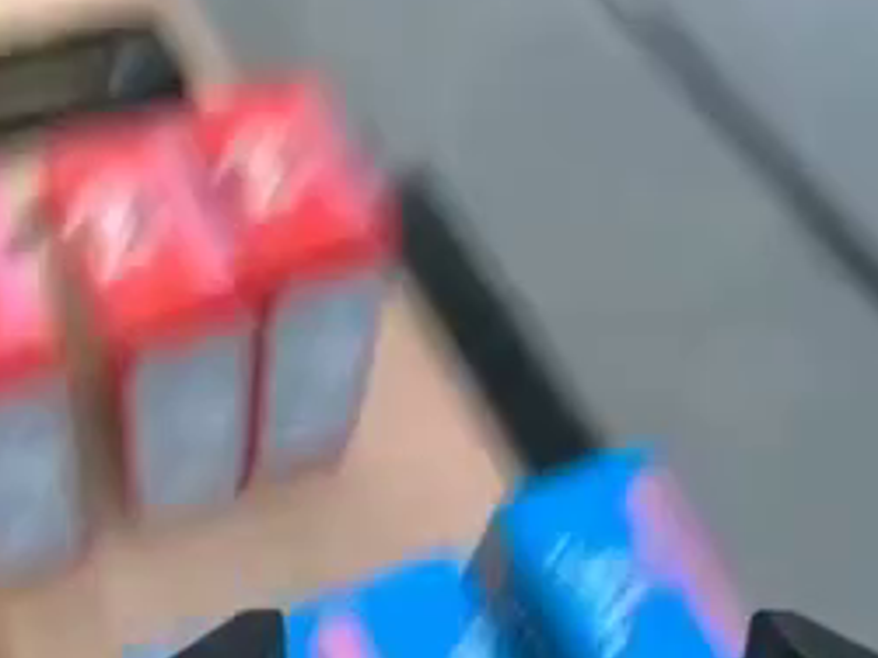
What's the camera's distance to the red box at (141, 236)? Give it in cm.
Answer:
It's roughly 32.3 centimeters from the lens.
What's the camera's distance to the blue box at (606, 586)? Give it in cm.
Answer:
It's roughly 29.0 centimeters from the lens.
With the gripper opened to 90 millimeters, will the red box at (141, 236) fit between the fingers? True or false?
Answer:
true
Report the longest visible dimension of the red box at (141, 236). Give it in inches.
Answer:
That's around 5.2 inches.
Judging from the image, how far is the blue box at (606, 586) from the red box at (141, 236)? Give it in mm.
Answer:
Somewhere around 163 millimeters.
